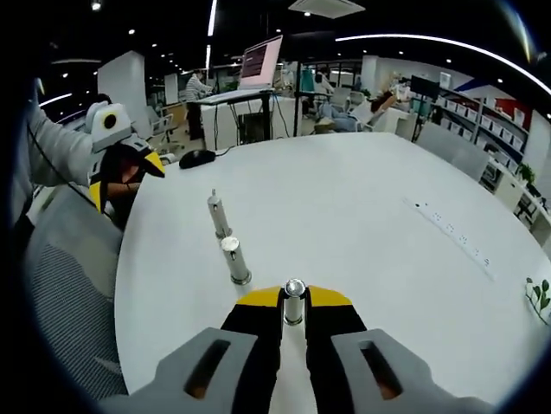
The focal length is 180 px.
Range to the computer mouse located at (x=197, y=158), in centimetres? Number only. -> 46.3
What's the camera's distance to the spot at pixel (x=299, y=81), in centimetres? Number only. -> 145.5
What's the distance to the spot at pixel (x=228, y=259) from the camera position, in centimetres? Number only. -> 17.8
Can you tell how far the spot at pixel (x=361, y=117) is from the camera, in centimetres? Number only. -> 184.2
Who's closer to the camera, the spot at pixel (x=284, y=111) or the spot at pixel (x=382, y=212)? -> spot at pixel (x=382, y=212)
How far off is the spot at pixel (x=188, y=200) from whoever took this picture, in centimetres? Number only. -> 34.1
Need depth of the spot at pixel (x=153, y=226) from the camera. Report lengths in centimetres. Number only. -> 28.2
Please give distance of the computer mouse located at (x=197, y=158) from the spot at pixel (x=228, y=259). Report lengths in centimetres. Number only. -> 38.0
